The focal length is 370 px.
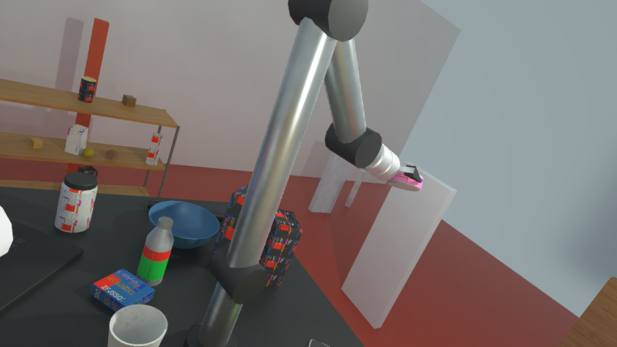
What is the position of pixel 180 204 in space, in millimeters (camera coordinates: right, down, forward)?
(-362, 87, 1047)

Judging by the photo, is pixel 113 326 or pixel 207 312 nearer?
pixel 113 326

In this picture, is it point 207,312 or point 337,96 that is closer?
point 337,96

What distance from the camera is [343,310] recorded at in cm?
254.2

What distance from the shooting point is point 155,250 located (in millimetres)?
770

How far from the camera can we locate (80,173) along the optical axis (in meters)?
0.86

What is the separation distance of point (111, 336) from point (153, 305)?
0.21m

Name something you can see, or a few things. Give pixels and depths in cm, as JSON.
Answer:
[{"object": "box", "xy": [280, 246], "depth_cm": 90.9}, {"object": "jar", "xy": [76, 202], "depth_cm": 82.7}, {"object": "bottle", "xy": [156, 253], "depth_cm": 77.2}]

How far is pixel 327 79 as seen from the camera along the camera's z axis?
1.855ft

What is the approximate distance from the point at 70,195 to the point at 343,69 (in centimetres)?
67.2

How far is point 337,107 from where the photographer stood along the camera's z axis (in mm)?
603

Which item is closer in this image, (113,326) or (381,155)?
(113,326)

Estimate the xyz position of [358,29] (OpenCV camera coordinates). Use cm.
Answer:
(6.7, -19.4, 49.8)

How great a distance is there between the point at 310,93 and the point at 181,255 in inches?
24.42

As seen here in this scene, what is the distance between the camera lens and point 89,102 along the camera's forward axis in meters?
1.91

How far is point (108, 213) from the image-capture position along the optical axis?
3.220ft

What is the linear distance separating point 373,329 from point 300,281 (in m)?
1.70

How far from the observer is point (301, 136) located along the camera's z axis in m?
0.55
